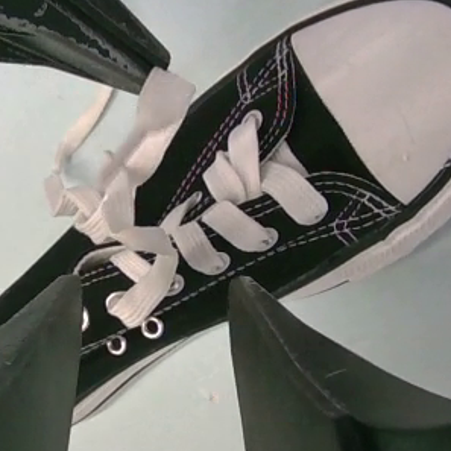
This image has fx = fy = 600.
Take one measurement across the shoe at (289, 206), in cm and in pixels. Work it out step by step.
Real size ~ 8.4 cm
Edge pixels: (225, 78), (330, 288)
Size in the image = sqrt((330 - 225)**2 + (288 - 78)**2) = 235 px
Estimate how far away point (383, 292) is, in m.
0.213
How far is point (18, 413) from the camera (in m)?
0.087
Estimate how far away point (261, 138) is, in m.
0.193
